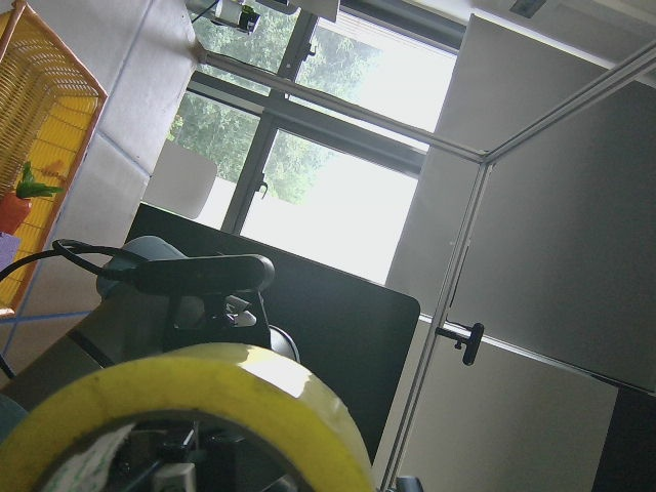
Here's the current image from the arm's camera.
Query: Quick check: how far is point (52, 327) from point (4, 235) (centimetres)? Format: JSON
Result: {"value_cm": 47.8}
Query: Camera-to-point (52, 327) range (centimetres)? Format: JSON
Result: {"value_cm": 106.7}
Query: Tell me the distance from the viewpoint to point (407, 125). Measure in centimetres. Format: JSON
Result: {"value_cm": 140.7}
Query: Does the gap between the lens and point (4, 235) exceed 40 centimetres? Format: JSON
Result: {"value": true}
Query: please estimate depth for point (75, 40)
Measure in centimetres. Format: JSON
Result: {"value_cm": 78.8}
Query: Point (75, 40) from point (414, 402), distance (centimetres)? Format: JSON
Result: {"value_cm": 118.8}
